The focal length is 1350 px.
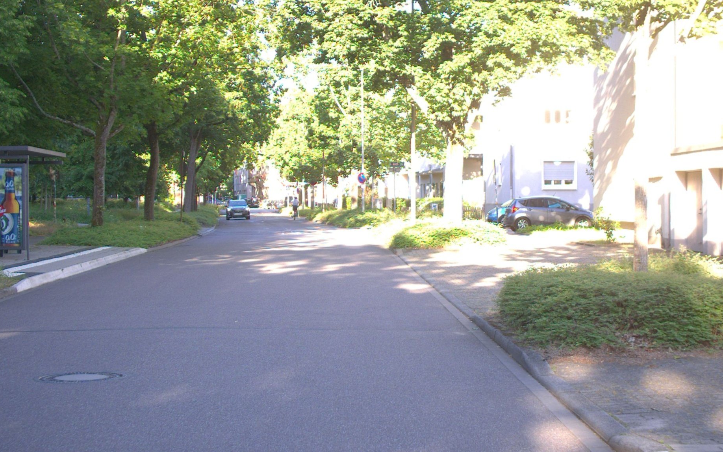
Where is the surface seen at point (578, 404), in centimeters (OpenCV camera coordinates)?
(172, 140, 1069)

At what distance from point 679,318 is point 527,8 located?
92.3ft

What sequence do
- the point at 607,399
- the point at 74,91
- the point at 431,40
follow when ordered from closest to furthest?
1. the point at 607,399
2. the point at 431,40
3. the point at 74,91

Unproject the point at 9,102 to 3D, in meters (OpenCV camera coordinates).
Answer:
(-9.20, -3.21, 35.24)

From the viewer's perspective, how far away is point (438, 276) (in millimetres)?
26079

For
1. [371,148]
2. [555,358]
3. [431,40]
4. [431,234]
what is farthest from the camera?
[371,148]

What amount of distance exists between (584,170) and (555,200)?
1263cm

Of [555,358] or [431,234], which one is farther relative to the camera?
[431,234]

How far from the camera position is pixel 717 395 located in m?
10.7

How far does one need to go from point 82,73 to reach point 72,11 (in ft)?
7.70

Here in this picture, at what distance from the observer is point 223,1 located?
4372cm

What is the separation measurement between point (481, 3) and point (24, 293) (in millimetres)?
17050

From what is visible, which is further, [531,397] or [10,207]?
[10,207]

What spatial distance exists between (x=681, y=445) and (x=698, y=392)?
7.01 ft

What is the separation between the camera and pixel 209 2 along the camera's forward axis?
42.7 m

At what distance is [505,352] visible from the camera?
14294mm

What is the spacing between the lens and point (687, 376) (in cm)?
1173

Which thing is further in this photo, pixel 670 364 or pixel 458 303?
pixel 458 303

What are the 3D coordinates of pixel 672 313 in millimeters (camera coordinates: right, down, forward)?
(2957, 828, 12841)

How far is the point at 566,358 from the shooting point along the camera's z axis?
12.6 metres

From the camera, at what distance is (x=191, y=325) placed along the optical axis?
54.2 feet

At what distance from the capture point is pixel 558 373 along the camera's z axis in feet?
39.6

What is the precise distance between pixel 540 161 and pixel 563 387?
58.8 metres
